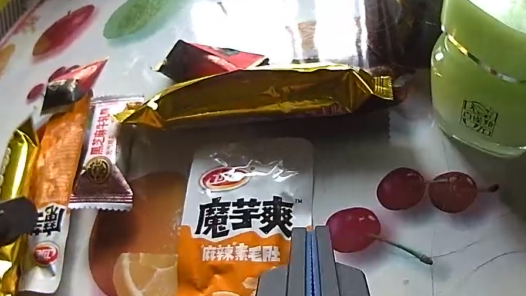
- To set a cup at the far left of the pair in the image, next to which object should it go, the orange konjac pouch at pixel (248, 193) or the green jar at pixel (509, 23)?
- the orange konjac pouch
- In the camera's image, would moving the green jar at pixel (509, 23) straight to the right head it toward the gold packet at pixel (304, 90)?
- no
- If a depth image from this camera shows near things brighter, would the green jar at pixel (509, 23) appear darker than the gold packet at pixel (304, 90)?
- no
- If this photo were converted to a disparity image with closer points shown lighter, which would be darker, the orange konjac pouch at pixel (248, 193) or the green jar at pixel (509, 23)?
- the orange konjac pouch
